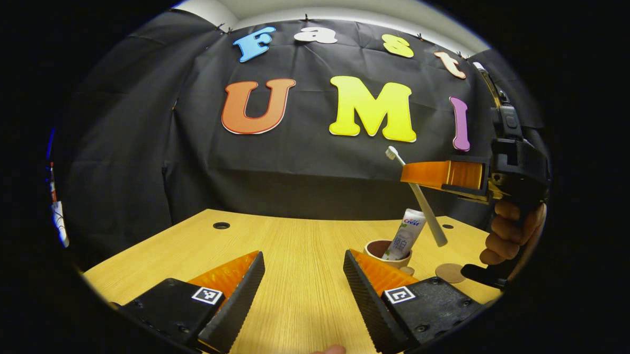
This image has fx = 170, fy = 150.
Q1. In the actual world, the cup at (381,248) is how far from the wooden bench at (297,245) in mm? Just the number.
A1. 197

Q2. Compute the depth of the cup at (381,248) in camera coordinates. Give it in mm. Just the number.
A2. 248

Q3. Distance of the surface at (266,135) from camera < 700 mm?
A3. Yes

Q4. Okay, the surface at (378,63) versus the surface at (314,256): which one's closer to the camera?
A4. surface at (314,256)

